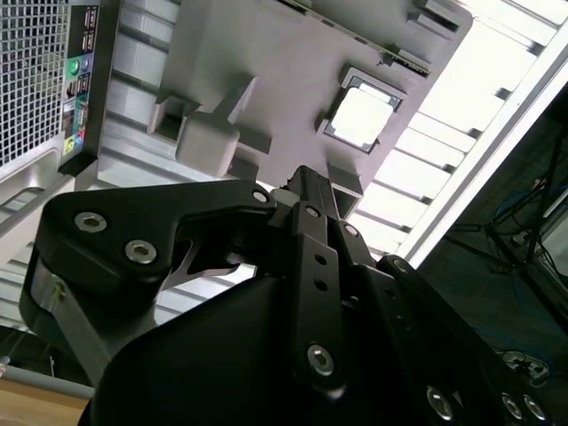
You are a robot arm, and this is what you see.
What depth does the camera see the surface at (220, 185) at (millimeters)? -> It's roughly 111 millimeters from the lens.
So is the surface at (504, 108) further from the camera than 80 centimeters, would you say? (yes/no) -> no
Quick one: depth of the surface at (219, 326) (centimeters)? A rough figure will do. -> It's roughly 7 centimeters from the lens.
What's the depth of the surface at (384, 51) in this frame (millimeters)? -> Estimated at 272 millimeters.
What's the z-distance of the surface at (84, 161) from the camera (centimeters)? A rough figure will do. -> That's 33 centimeters.
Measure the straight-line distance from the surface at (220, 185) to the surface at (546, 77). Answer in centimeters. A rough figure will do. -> About 33 centimeters apart.
